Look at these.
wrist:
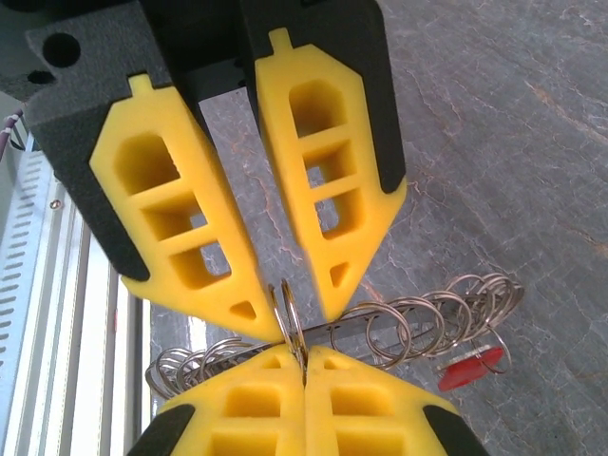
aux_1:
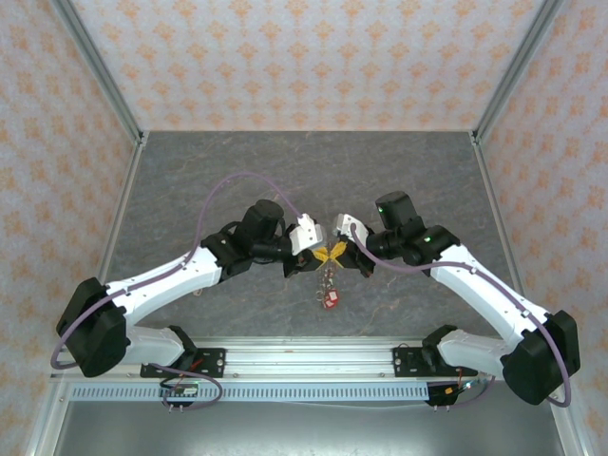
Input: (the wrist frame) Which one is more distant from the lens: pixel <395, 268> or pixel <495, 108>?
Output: pixel <495, 108>
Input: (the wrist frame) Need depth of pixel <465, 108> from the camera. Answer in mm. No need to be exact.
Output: 361 mm
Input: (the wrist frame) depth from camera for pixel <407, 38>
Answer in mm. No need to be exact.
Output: 419 mm
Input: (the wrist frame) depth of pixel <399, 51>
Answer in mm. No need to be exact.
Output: 411 mm
